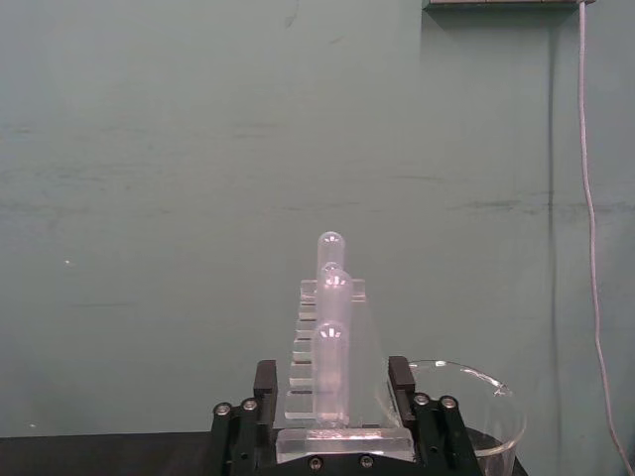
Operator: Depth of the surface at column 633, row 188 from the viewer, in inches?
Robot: Roughly 27.0 inches.
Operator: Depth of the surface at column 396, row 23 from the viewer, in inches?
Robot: Roughly 24.1 inches.
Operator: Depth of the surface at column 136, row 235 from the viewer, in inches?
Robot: Roughly 27.6 inches.
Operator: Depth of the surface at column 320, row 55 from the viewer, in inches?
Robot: Roughly 24.5 inches.
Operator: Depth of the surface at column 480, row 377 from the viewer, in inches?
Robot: Roughly 11.0 inches.
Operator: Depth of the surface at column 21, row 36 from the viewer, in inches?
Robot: Roughly 23.8 inches.
